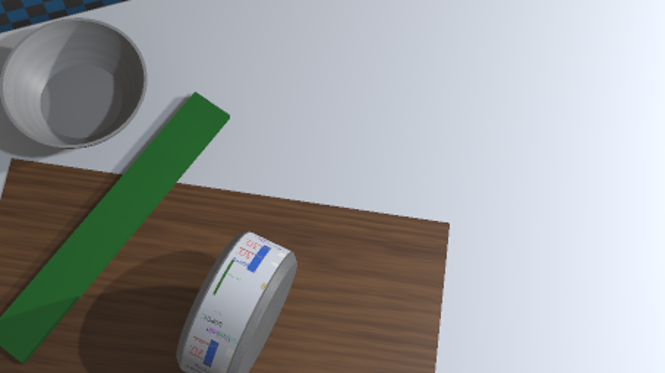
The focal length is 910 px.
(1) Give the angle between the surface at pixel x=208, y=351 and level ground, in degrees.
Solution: 50 deg
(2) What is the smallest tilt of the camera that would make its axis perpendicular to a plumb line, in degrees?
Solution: 67 deg
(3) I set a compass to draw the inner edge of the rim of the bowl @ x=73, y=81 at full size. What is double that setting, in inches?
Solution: 3.4 inches
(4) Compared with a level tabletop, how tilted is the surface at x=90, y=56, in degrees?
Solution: 49 deg
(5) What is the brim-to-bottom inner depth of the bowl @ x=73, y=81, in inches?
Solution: 1.0 inches
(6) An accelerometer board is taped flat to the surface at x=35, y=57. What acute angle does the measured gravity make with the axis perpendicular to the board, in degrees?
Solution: 55 deg
